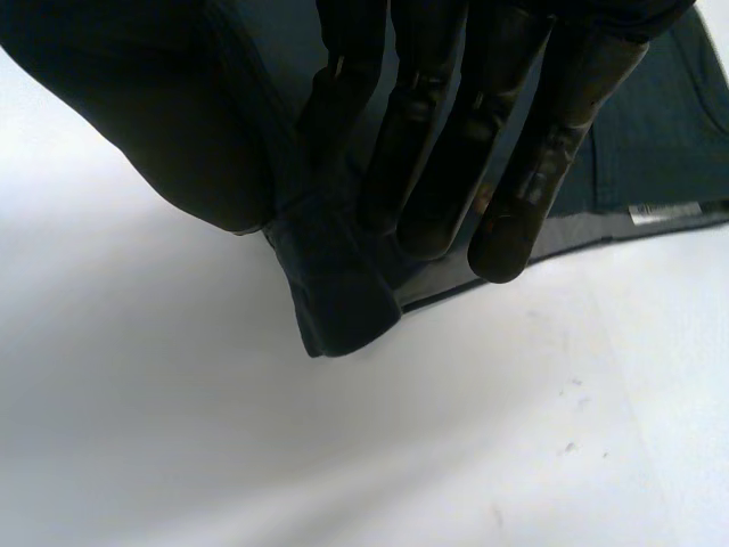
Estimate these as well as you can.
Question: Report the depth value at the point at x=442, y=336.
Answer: 22.0cm

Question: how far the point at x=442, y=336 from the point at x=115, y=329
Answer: 14.4cm

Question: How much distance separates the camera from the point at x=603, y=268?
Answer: 26.9cm

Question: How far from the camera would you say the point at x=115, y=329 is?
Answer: 17.5cm

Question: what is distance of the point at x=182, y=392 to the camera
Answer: 17.8cm

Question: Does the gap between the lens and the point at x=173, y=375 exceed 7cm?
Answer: yes

